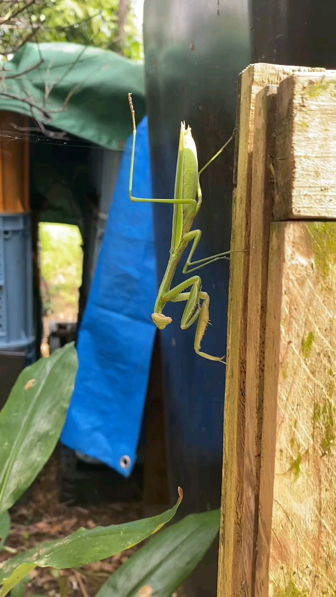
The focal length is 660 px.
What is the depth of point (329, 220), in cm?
46.3
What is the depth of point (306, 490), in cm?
47.4
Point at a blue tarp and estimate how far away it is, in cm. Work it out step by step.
Pixel: (118, 325)
Edge pixels: (103, 460), (144, 119)
Apparent size = sqrt((144 - 103)^2 + (460 - 119)^2) = 343 px
Actual size ≈ 60.0 cm
Distance = focal length * actual size / apparent size = 660 * 60.0 / 343 = 115.5 cm
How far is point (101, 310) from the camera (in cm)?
119.1
